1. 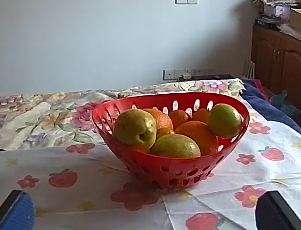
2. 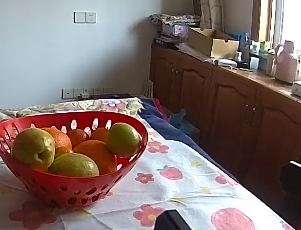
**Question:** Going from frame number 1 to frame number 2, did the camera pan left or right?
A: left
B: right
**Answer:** B

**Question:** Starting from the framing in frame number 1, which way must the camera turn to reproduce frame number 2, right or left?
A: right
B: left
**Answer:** A

